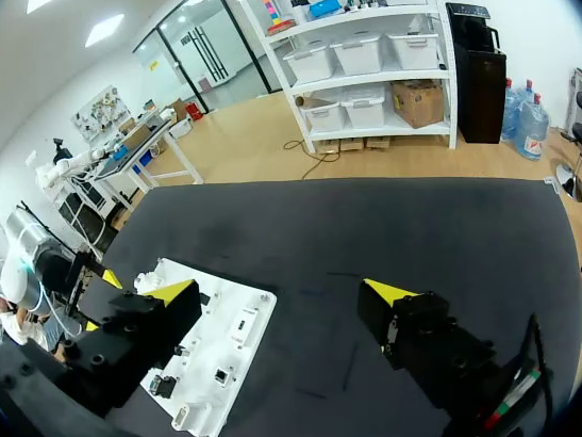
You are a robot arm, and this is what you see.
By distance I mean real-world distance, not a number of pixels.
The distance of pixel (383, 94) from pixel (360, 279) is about 4.6 ft.
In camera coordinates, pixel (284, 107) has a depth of 8.2 ft.
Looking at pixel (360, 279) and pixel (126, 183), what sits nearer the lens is pixel (360, 279).
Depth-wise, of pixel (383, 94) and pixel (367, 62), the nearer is pixel (367, 62).
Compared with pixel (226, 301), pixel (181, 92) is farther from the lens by 9.4 ft.
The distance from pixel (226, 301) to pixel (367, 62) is 4.5 ft.
